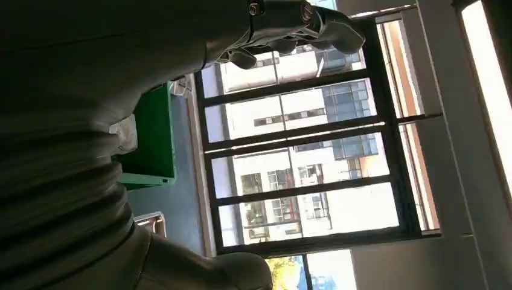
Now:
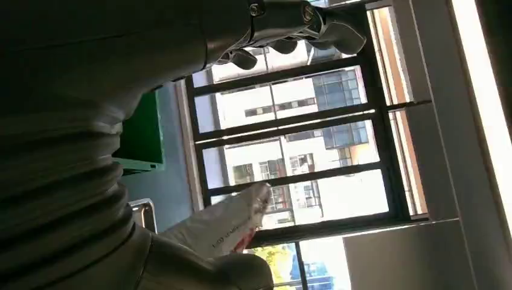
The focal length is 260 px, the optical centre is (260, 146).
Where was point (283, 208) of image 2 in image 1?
[291, 219]
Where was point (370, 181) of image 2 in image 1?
[380, 193]
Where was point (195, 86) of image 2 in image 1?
[205, 96]
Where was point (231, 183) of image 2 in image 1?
[239, 193]
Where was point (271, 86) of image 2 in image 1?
[280, 96]
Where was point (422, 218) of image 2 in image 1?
[434, 234]
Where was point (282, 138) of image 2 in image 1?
[290, 148]
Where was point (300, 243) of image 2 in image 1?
[308, 255]
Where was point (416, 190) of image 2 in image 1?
[427, 204]
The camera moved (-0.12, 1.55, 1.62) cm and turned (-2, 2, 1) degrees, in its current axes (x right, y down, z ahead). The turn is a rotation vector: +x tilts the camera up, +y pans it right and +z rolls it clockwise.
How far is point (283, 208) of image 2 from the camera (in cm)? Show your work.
Same point in image 1: (291, 219)
Lens distortion: small
Corrected for the turn = (291, 219) rotated by (2, -2, -1) degrees = (283, 209)
Parallax in y = 209 - 208 = 1 px, too small to triangulate
Depth ~ 296.7 cm
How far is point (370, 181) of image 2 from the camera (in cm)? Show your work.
Same point in image 1: (380, 193)
Lens distortion: small
Corrected for the turn = (380, 193) rotated by (2, -2, -1) degrees = (369, 181)
Parallax in x = 369 - 370 = -1 px, too small to triangulate
Depth ~ 287.4 cm
